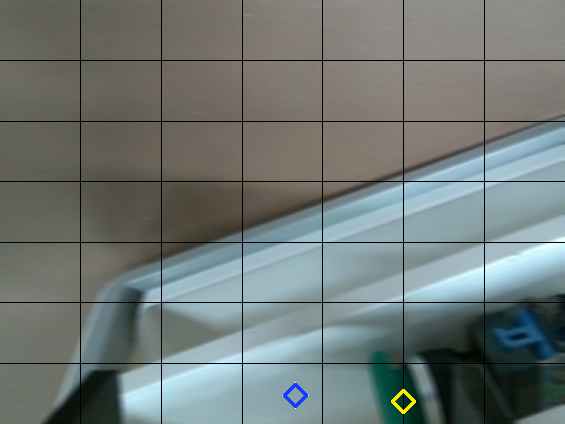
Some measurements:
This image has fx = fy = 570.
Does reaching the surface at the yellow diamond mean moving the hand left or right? right
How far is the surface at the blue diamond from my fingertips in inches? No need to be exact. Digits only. 2
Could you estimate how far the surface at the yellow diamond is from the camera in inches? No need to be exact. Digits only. 7
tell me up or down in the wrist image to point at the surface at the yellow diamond down
